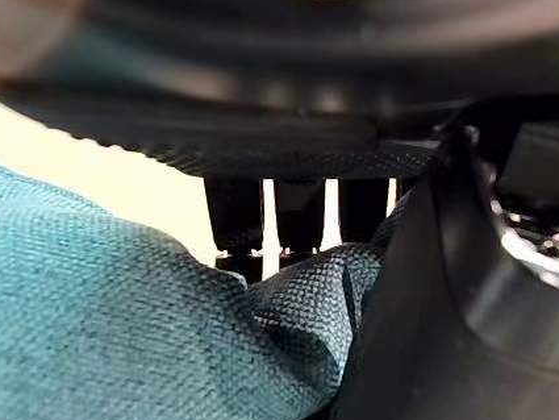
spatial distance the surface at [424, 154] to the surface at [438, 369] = 37 mm.
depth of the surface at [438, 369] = 60 mm.
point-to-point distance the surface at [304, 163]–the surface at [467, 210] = 34 mm.
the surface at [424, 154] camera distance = 70 mm.
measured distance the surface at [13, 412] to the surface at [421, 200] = 82 mm.
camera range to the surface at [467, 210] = 56 mm.
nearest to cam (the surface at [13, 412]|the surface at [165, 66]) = The surface at [165, 66].
